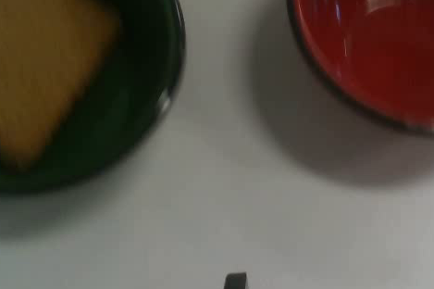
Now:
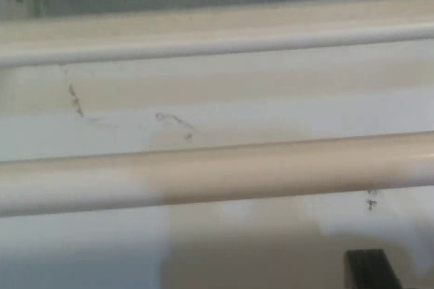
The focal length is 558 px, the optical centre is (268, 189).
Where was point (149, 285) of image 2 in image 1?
out of view
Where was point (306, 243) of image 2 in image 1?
out of view
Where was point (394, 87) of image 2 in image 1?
out of view
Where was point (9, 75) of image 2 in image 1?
out of view
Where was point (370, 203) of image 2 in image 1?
out of view
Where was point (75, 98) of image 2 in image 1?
out of view
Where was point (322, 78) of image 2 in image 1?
out of view
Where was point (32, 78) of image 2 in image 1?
out of view
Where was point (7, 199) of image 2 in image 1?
out of view
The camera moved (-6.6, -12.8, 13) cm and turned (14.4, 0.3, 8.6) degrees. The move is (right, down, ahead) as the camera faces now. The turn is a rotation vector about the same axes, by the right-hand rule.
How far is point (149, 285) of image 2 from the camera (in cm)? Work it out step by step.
Same point in image 1: out of view, so can't triangulate
Estimated depth ≈ 28.6 cm
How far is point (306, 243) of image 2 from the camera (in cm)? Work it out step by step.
Same point in image 1: out of view, so can't triangulate
Estimated depth ≈ 29.7 cm
